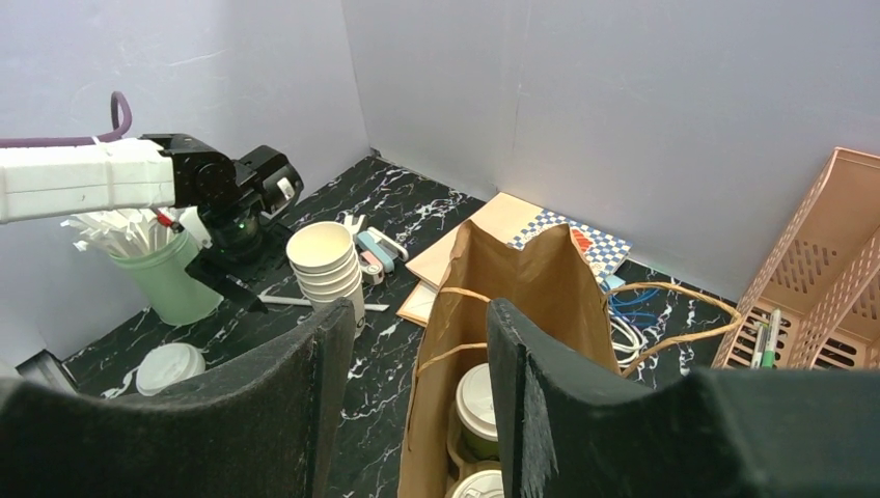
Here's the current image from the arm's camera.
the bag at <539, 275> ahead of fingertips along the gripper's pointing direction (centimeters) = 17.0
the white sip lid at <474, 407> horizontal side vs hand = right
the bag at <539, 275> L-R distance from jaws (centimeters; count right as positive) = 10.1
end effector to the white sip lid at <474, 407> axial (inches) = 3.8
